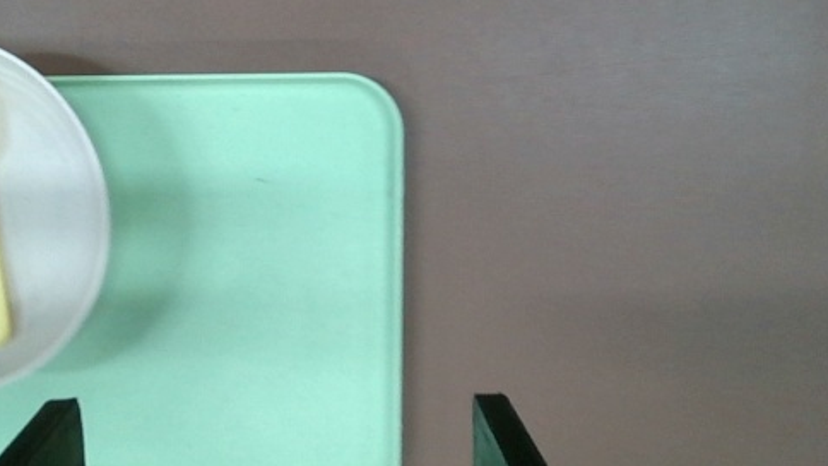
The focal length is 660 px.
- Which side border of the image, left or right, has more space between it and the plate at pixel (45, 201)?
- right
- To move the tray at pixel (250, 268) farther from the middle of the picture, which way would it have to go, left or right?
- left
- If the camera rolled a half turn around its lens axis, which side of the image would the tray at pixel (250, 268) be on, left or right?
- right
